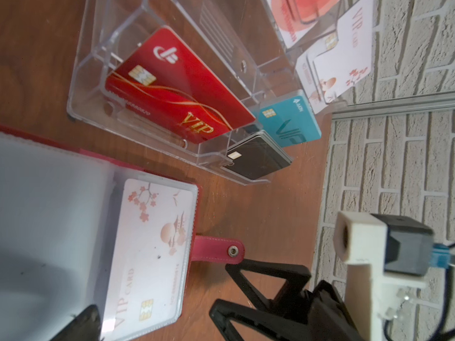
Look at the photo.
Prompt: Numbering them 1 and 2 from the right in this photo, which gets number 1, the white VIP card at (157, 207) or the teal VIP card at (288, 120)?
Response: The teal VIP card

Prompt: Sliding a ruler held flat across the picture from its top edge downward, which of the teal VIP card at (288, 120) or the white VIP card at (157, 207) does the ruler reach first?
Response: The teal VIP card

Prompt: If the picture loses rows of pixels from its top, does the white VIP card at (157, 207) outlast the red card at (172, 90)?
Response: Yes

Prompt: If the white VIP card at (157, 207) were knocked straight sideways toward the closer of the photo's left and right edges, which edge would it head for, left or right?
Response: Left

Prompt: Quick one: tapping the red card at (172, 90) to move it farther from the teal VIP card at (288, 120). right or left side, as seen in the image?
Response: Right

